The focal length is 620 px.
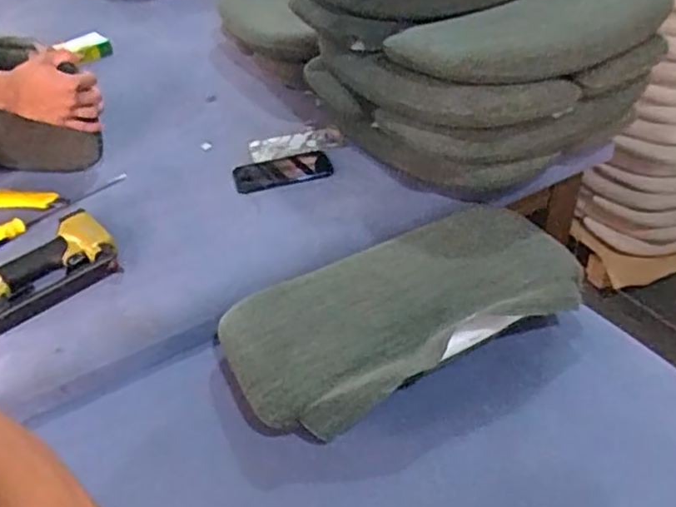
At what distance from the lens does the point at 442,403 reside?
713 mm

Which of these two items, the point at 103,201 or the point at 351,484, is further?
the point at 103,201

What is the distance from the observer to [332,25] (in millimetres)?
1048

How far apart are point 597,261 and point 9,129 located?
156.7 centimetres

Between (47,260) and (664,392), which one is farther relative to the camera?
(47,260)

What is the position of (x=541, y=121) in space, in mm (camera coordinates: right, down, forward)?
(289, -188, 879)

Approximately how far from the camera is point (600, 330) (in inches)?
31.07

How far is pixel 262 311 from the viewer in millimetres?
762

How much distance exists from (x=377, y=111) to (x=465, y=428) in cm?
54.5

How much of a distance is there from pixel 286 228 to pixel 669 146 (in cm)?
113.2

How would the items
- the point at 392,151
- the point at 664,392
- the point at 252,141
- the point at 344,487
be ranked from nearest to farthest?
the point at 344,487, the point at 664,392, the point at 392,151, the point at 252,141

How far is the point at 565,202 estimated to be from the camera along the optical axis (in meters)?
1.199

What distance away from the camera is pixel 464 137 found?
0.870 metres

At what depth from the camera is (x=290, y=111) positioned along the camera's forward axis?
127.7 cm

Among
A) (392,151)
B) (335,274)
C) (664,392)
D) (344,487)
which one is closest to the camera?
(344,487)

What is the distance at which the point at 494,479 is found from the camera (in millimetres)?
630

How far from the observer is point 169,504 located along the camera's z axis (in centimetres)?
64.3

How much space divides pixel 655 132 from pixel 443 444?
1.210 metres

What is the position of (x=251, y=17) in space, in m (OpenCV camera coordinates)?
(-0.199, -0.539, 1.424)

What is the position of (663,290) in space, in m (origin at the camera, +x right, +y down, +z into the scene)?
(0.944, 0.109, 1.786)

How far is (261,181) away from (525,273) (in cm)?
47.9

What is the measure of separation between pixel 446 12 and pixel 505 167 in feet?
0.941

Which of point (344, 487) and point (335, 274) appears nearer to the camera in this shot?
point (344, 487)
